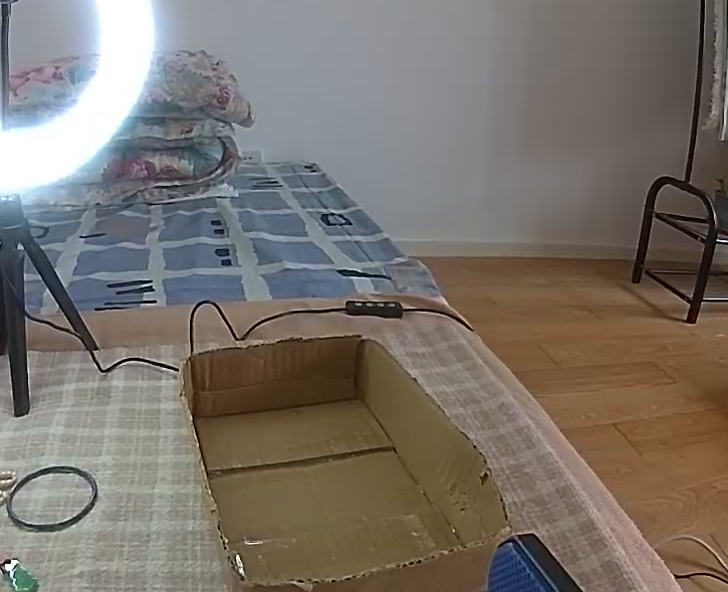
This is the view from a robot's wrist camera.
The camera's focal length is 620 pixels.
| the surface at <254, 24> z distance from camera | 162 centimetres. |
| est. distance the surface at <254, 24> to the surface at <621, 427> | 138 centimetres. |
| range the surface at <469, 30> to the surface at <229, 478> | 171 centimetres. |
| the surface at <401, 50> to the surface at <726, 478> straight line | 142 centimetres. |
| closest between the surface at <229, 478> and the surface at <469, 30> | The surface at <229, 478>. |
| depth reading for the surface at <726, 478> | 103 centimetres. |
